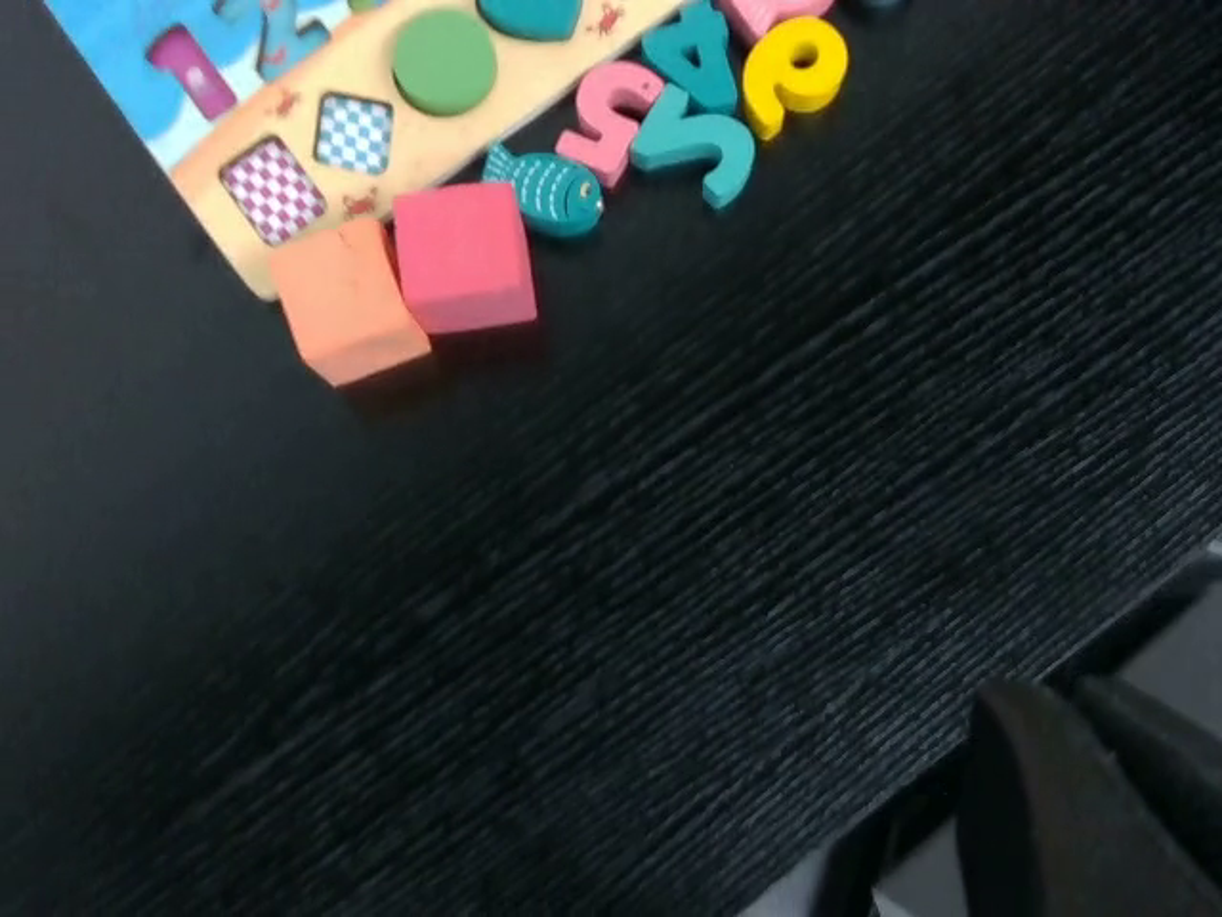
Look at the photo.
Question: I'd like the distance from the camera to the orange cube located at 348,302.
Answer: 35.5 cm

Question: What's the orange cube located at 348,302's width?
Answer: 3.4 cm

